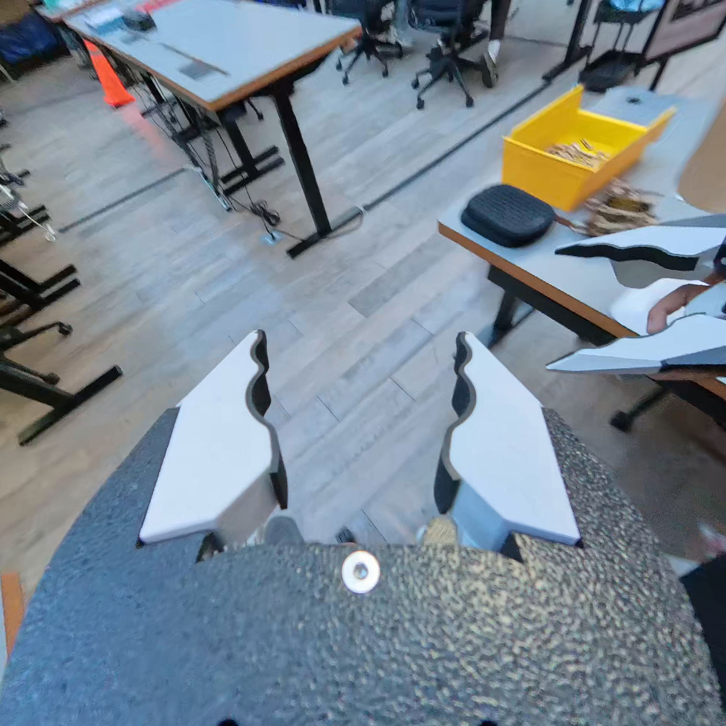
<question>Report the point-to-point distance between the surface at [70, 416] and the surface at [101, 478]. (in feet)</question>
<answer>1.5 feet</answer>
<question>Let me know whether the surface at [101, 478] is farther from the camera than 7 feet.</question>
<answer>no</answer>
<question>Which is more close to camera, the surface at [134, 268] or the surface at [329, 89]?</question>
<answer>the surface at [134, 268]</answer>
